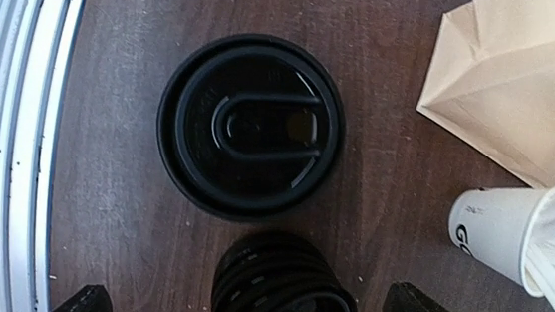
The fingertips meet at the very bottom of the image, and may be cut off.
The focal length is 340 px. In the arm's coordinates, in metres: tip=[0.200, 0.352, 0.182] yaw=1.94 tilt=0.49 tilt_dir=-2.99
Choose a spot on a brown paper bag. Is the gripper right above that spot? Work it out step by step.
Brown paper bag: pixel (490, 83)
Spot straight below the gripper: (222, 215)
Gap right in the picture: about 0.177 m
Gap up in the picture: about 0.089 m
Picture right, in the arm's axes = (cos(yaw), sin(yaw)) = (cos(1.94), sin(1.94)) = (-0.361, 0.933)
Picture up, in the arm's axes = (-sin(yaw), cos(yaw)) = (-0.933, -0.361)
Move = gap right * picture right + gap up * picture up = 0.177 * (-0.361, 0.933) + 0.089 * (-0.933, -0.361) = (-0.147, 0.133) m
Goal = tip + move = (0.200, 0.352) + (-0.147, 0.133) = (0.053, 0.485) m
Distance to move = sqrt((-0.147)^2 + 0.133^2) = 0.198 m
Lined up (within 0.02 m)? 0.198 >= 0.02, so no
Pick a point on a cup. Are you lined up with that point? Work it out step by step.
Cup: pixel (492, 221)
Spot straight below the gripper: (222, 215)
Gap right in the picture: about 0.212 m
Gap up in the picture: about -0.015 m
Picture right, in the arm's axes = (cos(yaw), sin(yaw)) = (cos(1.94), sin(1.94)) = (-0.361, 0.933)
Picture up, in the arm's axes = (-sin(yaw), cos(yaw)) = (-0.933, -0.361)
Move = gap right * picture right + gap up * picture up = 0.212 * (-0.361, 0.933) + (-0.015) * (-0.933, -0.361) = (-0.063, 0.203) m
Goal = tip + move = (0.200, 0.352) + (-0.063, 0.203) = (0.137, 0.555) m
Distance to move = sqrt((-0.063)^2 + 0.203^2) = 0.213 m
Lined up (within 0.02 m)? 0.213 >= 0.02, so no
